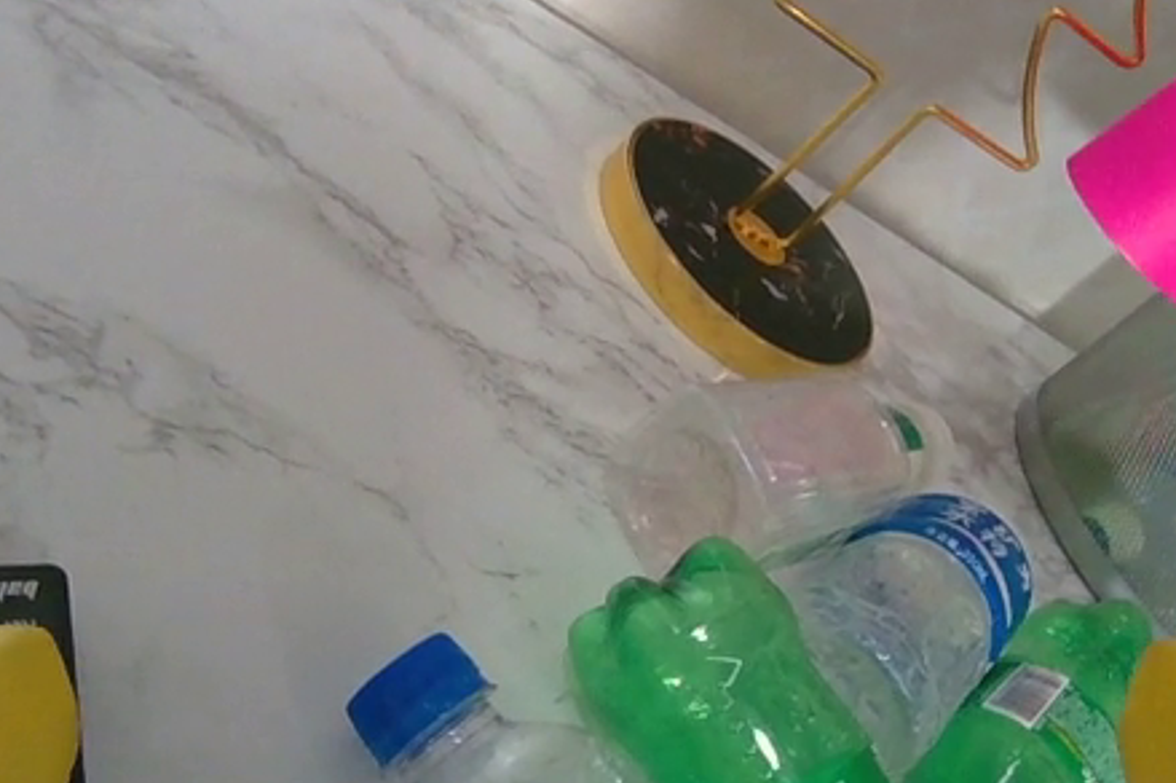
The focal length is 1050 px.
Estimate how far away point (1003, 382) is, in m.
0.634
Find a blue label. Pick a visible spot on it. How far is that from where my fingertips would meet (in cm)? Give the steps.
Where the fingertips would meet: at (596, 690), depth ≈ 9.5 cm
Blue label: at (960, 526), depth ≈ 36.8 cm
Ahead = object depth − fingertip depth = 36.8 − 9.5 = 27.3 cm
Right of the fingertips ≈ 13.1 cm
Down from the fingertips ≈ 2.8 cm
Distance = √(ahead² + right² + down²) = √(27.3² + 13.1² + 2.8²) = 30.4 cm
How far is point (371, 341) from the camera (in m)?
0.337
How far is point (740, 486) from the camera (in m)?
0.322
